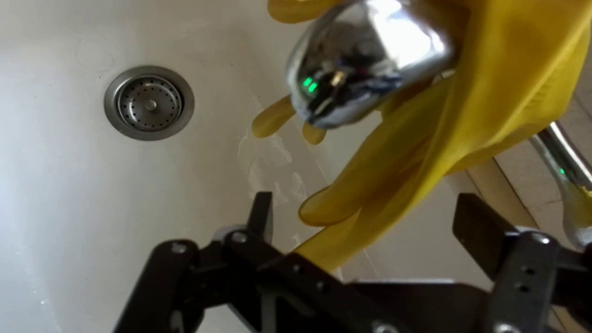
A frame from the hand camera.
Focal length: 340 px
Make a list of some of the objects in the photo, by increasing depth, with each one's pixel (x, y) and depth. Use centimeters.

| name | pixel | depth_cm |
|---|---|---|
| chrome faucet | [359, 54] | 8.9 |
| yellow rubber glove | [521, 62] | 9.2 |
| white sink | [84, 204] | 39.6 |
| metal sink drain strainer | [147, 103] | 46.7 |

